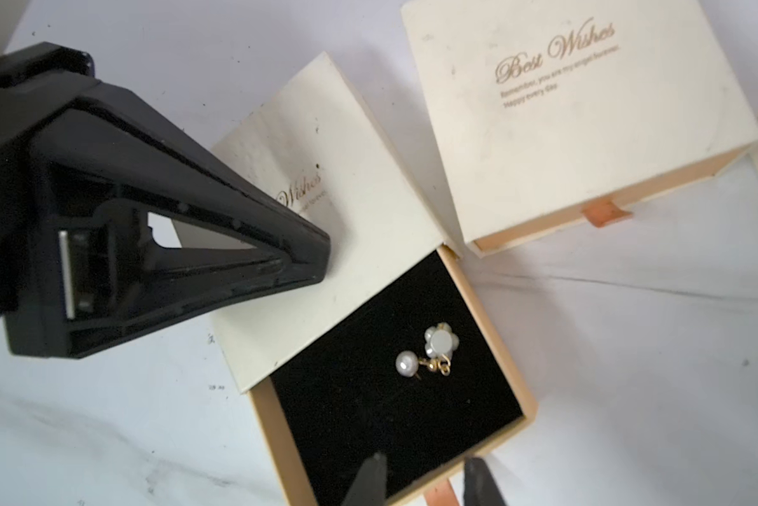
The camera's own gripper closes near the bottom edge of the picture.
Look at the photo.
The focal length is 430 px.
Query: Determine if the end effector, advanced 0.1 metres along its pointing direction, would still be short of the drawer near (384, 427).
A) No B) Yes
Result: A)
Query: Which side would I find the drawer near (384, 427) on relative to my fingers, left or right?
A) left B) right
Result: A)
